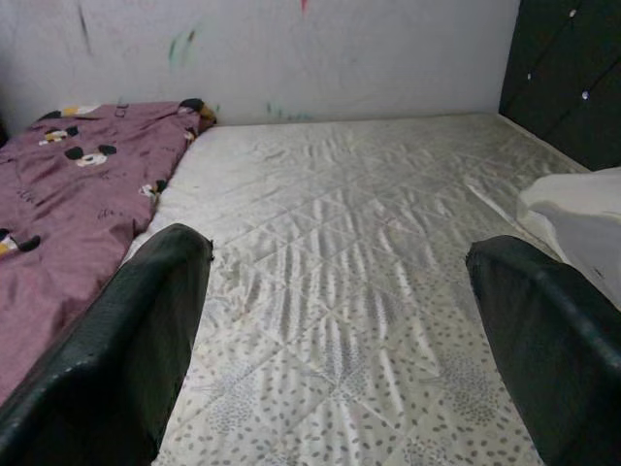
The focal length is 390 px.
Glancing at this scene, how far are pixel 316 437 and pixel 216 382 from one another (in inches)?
6.10

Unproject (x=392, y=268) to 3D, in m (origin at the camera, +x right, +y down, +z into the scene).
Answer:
(0.149, 0.072, 0.716)

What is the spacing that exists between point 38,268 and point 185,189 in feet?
1.285

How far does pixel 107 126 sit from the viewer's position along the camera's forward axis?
1327 millimetres

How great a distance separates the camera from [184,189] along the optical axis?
102.6 centimetres

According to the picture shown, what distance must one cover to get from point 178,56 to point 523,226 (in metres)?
1.206

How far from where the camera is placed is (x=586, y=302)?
0.219ft

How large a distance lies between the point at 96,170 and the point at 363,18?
0.964m

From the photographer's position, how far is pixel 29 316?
23.88 inches

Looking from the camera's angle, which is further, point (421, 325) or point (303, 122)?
point (303, 122)

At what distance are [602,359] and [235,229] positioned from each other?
815mm

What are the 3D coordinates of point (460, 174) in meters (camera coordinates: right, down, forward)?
(0.395, -0.143, 1.038)

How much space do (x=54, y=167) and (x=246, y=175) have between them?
549 millimetres

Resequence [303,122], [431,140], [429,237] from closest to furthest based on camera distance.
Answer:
[429,237], [431,140], [303,122]

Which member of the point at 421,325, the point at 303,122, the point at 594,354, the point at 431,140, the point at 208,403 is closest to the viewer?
the point at 594,354

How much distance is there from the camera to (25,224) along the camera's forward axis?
87.9 cm

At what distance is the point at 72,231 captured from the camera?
2.741 ft

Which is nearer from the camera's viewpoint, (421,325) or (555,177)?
(421,325)

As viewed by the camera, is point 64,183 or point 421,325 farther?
point 64,183

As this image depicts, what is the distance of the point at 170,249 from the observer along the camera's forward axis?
81 millimetres

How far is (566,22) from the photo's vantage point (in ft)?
3.520

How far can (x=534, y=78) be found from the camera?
121.4 cm

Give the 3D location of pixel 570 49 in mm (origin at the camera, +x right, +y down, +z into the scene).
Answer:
(699, -480, 1062)
